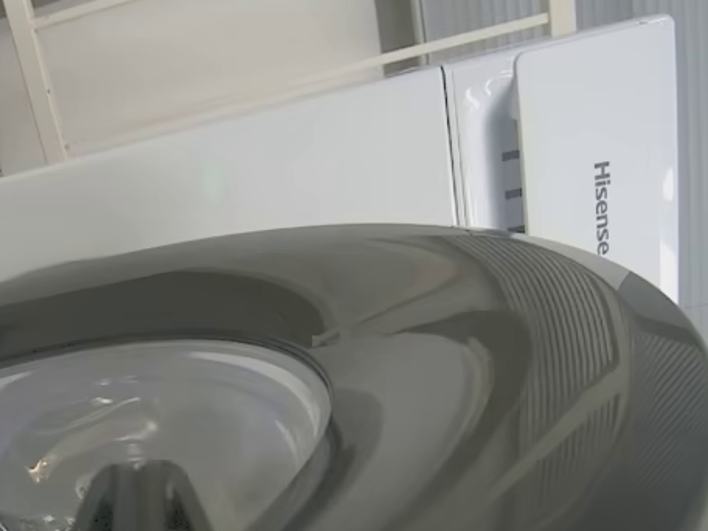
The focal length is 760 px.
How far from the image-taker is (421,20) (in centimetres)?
134.7

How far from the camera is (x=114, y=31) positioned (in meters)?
1.328

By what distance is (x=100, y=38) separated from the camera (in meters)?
1.325

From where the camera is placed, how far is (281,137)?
41.9cm

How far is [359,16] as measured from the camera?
1357 millimetres

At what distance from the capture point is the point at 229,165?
420 mm

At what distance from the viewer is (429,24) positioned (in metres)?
1.349

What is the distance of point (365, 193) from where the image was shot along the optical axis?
1.414 feet
